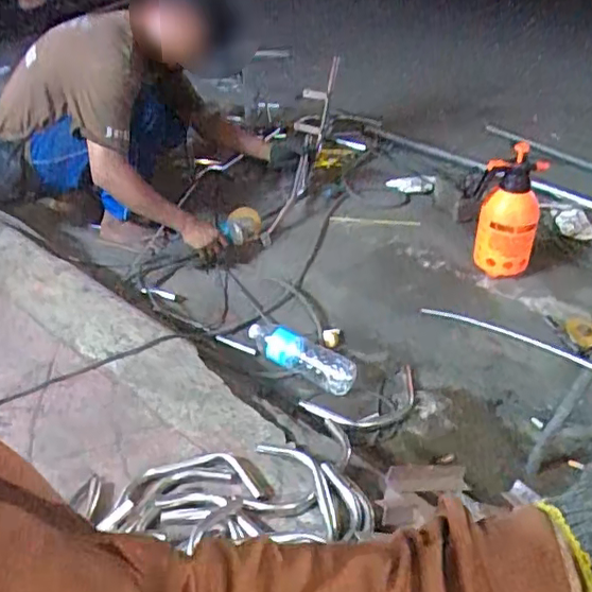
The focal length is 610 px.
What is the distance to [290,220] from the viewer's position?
74.28 inches

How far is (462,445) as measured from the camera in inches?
47.83

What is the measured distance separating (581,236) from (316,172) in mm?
836

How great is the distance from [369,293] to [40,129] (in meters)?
0.94

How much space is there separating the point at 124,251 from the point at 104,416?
0.86 meters

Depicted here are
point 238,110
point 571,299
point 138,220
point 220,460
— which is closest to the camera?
point 220,460

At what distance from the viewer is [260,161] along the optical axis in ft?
6.75

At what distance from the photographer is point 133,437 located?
1023 mm

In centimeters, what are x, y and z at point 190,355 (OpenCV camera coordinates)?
(-20.8, 11.8, 121.1)

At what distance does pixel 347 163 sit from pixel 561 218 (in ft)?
2.24

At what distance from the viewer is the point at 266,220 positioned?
183.2cm

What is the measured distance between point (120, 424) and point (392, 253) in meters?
0.89

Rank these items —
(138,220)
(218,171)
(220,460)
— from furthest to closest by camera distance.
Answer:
(218,171)
(138,220)
(220,460)

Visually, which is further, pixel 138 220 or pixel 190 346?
pixel 138 220

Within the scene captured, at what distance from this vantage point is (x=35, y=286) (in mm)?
1390

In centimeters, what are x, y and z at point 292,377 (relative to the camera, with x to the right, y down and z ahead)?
(-0.8, 17.8, 134.6)

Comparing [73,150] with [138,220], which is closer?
[73,150]

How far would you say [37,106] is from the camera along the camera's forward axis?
1520 mm

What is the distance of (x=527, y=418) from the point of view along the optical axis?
1.23 metres

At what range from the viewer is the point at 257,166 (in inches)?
81.55

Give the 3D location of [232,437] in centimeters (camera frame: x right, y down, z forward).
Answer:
(-10.4, 23.3, 101.1)

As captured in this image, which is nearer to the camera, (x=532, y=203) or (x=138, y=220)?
(x=532, y=203)

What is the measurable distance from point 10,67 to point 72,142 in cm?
106.8
